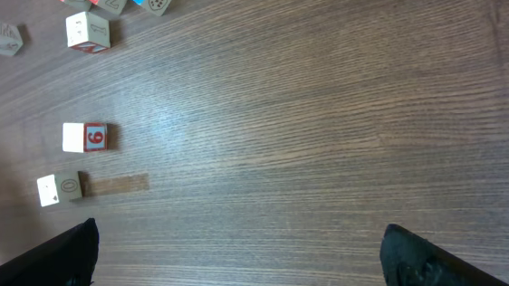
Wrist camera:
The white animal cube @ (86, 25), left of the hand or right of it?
left

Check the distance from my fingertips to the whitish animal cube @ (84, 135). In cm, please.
around 24.8 cm

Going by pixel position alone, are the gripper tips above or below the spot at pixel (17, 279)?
above

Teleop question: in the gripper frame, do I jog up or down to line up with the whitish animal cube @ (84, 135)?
down

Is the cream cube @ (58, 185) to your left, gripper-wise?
yes

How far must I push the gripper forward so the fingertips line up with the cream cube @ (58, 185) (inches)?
around 7.1 in

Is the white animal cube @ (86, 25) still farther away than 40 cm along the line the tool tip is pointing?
no

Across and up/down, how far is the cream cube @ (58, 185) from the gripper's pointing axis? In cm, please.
left: 19.1 cm, then down: 10.8 cm

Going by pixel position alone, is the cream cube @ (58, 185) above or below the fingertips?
above

